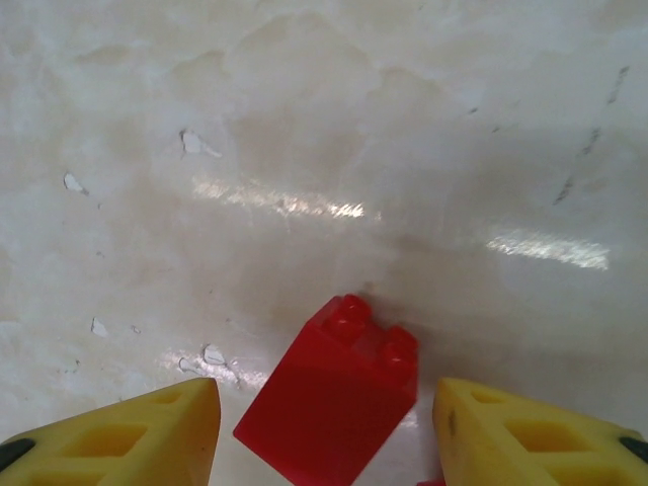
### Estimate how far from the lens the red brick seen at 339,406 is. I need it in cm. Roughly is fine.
9 cm

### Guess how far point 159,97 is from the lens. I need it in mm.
134 mm

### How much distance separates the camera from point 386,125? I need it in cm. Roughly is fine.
12 cm

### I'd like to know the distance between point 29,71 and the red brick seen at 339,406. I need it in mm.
161 mm

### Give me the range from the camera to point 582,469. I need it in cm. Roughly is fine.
6 cm

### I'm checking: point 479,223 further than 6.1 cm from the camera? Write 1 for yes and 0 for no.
1

